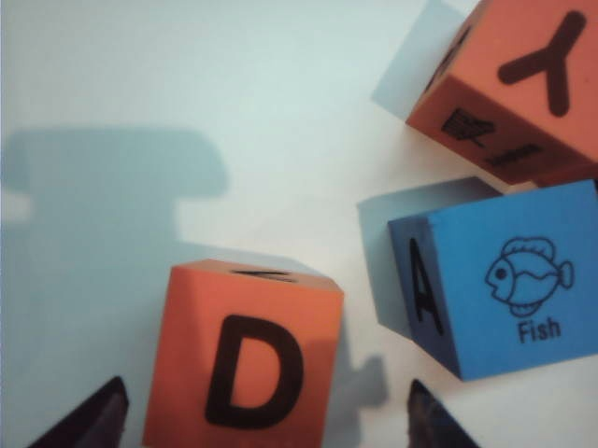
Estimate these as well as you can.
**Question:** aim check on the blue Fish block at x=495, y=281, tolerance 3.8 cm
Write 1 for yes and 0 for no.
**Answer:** 0

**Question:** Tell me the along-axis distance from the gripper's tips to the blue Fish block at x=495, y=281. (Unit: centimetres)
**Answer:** 3.5 cm.

